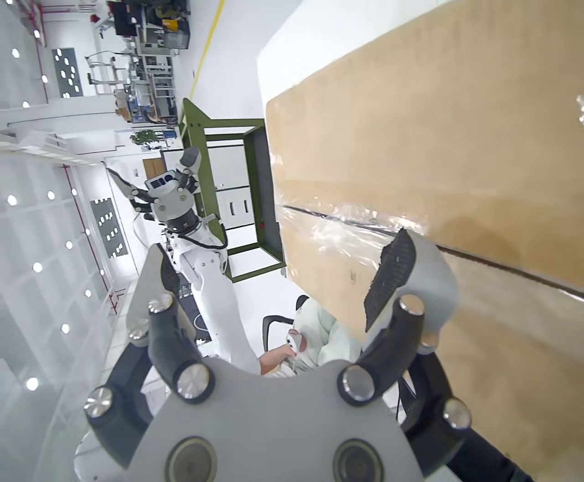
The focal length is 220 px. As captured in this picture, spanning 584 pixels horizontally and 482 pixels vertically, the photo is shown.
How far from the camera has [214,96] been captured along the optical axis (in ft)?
10.07

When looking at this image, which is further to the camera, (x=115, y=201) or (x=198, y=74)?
(x=115, y=201)

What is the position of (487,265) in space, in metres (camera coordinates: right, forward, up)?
(0.102, 0.101, -0.016)

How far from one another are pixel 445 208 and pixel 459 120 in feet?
0.14

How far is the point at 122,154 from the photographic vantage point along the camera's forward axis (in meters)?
5.40

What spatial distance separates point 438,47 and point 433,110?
2.7cm

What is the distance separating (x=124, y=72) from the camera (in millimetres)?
4490

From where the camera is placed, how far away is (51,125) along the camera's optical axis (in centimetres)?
421.2

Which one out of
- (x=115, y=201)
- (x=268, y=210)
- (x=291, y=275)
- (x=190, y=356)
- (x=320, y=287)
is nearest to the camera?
(x=190, y=356)

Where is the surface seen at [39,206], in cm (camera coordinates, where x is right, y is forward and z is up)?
(-536.9, 450.5, 57.8)

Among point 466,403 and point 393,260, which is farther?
point 466,403

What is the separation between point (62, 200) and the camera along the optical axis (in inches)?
208.83

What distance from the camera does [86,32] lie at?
434.5 centimetres

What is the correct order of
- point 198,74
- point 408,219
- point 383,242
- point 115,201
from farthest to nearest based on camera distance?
1. point 115,201
2. point 198,74
3. point 383,242
4. point 408,219

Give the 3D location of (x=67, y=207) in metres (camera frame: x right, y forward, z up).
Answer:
(-5.521, 5.382, 0.649)

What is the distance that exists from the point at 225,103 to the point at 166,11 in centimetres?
203.7

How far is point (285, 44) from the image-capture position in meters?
0.43

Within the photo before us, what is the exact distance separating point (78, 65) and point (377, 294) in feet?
25.01

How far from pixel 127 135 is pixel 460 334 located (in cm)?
676.2

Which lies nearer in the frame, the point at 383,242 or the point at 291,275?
the point at 383,242

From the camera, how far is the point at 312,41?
36.6cm

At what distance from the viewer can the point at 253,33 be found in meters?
1.76

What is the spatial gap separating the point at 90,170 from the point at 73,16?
3.46m
